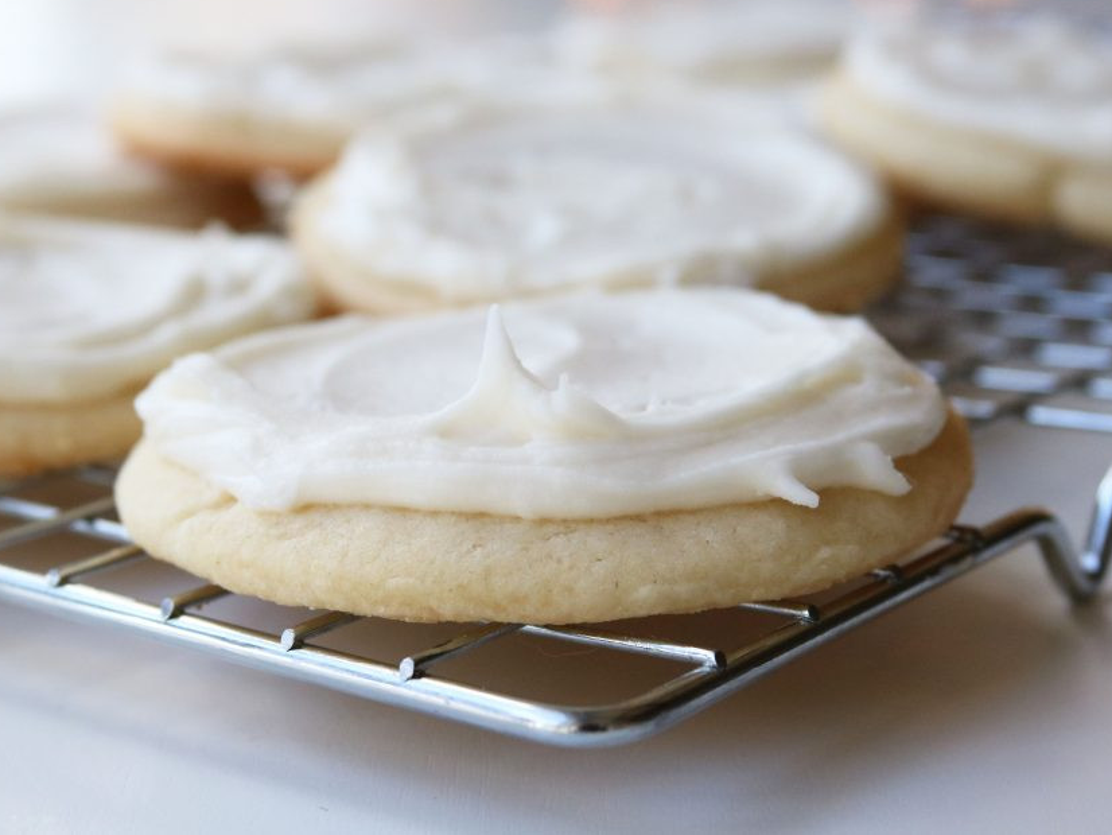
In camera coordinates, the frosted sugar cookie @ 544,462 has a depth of twenty-two centimetres.
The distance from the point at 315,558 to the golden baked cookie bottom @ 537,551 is two centimetres.
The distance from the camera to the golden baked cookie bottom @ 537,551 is twenty-two centimetres.
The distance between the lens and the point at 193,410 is twenty-four centimetres.
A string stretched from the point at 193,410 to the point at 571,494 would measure four centimetres.
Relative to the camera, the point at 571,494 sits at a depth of twenty-two centimetres.
